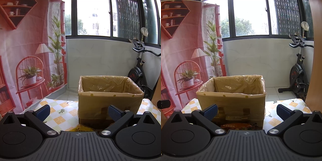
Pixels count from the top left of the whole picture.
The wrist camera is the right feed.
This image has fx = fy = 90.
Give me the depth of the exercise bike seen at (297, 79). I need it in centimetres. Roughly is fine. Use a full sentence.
Seen from the camera, the exercise bike seen at (297, 79) lies at a depth of 124 cm.

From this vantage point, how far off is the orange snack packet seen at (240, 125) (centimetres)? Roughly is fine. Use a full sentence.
From where the picture was taken, the orange snack packet seen at (240, 125) is about 31 cm away.

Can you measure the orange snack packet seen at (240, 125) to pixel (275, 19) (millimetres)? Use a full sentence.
The actual distance between the orange snack packet seen at (240, 125) and pixel (275, 19) is close to 1852 mm.

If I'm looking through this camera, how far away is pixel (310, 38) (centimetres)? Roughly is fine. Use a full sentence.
The estimated depth of pixel (310, 38) from the camera is 120 cm.

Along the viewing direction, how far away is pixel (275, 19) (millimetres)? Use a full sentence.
Along the camera's viewing axis, pixel (275, 19) is 1409 mm out.

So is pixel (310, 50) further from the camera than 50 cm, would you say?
Yes.

